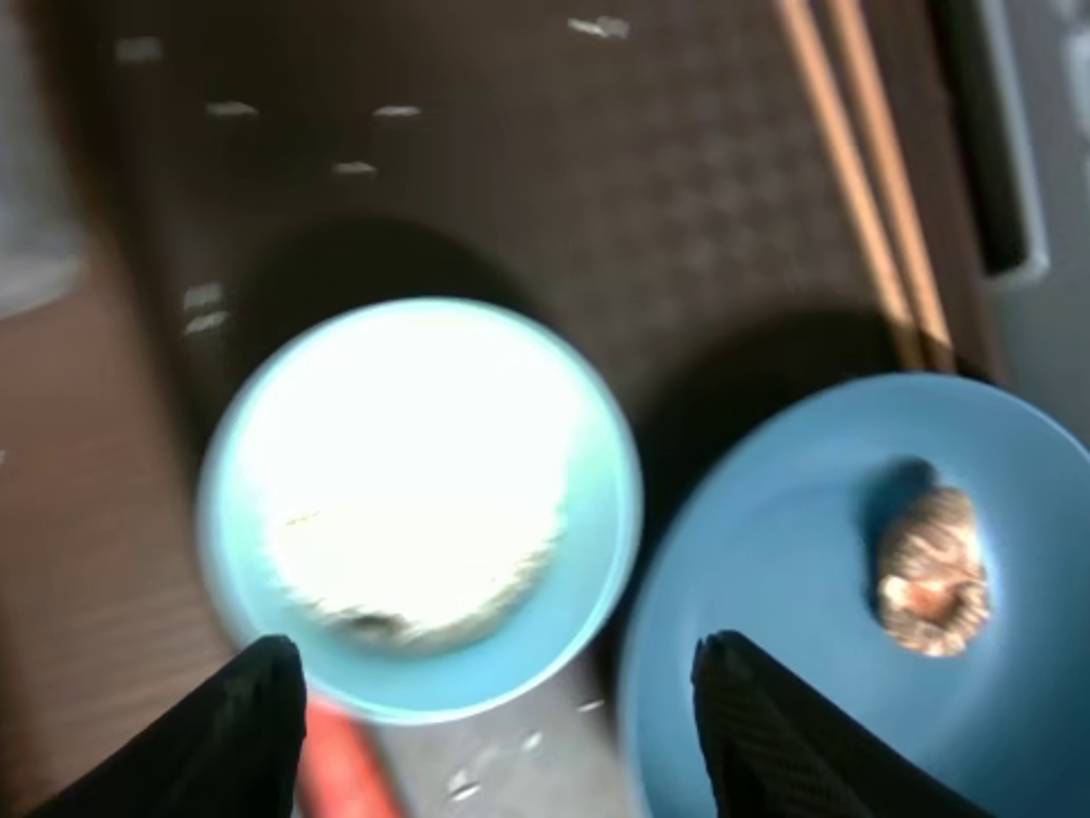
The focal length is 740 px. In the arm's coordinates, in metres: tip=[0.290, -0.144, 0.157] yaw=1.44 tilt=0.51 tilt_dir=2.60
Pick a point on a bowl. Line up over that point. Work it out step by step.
Bowl: pixel (428, 396)
Where the gripper would land: (398, 518)
Gap right in the picture: about 0.008 m
Gap up in the picture: about 0.038 m
Picture right, in the arm's axes = (cos(yaw), sin(yaw)) = (cos(1.44), sin(1.44)) = (0.130, 0.991)
Picture up, in the arm's axes = (-sin(yaw), cos(yaw)) = (-0.991, 0.130)
Move = gap right * picture right + gap up * picture up = 0.008 * (0.130, 0.991) + 0.038 * (-0.991, 0.130) = (-0.037, 0.013) m
Goal = tip + move = (0.290, -0.144) + (-0.037, 0.013) = (0.253, -0.131) m
Length of the move = sqrt((-0.037)^2 + 0.013^2) = 0.039 m
Lined up before the move (within 0.02 m)? 0.039 >= 0.02, so no
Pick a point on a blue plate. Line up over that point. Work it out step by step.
Blue plate: pixel (1018, 716)
Where the gripper would land: (398, 518)
Gap right in the picture: about 0.236 m
Gap up in the picture: about -0.080 m
Picture right, in the arm's axes = (cos(yaw), sin(yaw)) = (cos(1.44), sin(1.44)) = (0.130, 0.991)
Picture up, in the arm's axes = (-sin(yaw), cos(yaw)) = (-0.991, 0.130)
Move = gap right * picture right + gap up * picture up = 0.236 * (0.130, 0.991) + (-0.080) * (-0.991, 0.130) = (0.110, 0.223) m
Goal = tip + move = (0.290, -0.144) + (0.110, 0.223) = (0.400, 0.079) m
Length of the move = sqrt(0.110^2 + 0.223^2) = 0.249 m
Lined up before the move (within 0.02 m)? 0.249 >= 0.02, so no
